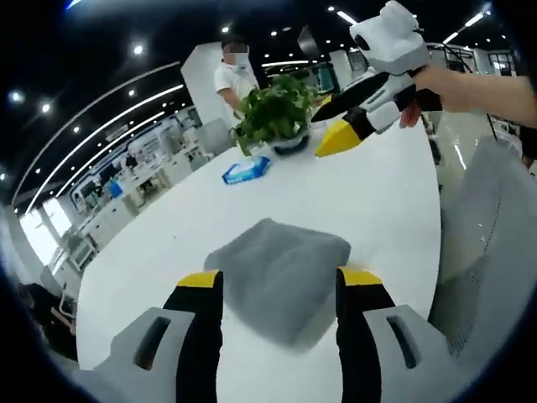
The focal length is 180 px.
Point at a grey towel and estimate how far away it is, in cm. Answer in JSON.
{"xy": [278, 266], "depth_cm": 23.4}
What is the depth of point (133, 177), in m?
2.42
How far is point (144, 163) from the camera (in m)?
2.62
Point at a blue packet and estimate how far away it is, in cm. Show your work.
Location: (248, 170)
Endpoints: (223, 178), (269, 162)
Apparent size = sqrt((269 - 223)^2 + (178 - 162)^2) = 49 px
Physical size: about 18.2 cm
Distance from the camera = focal length * physical size / apparent size = 180 * 18.2 / 49 = 66.9 cm
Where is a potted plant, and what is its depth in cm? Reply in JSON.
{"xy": [277, 109], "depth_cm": 57.6}
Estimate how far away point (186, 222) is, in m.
0.52
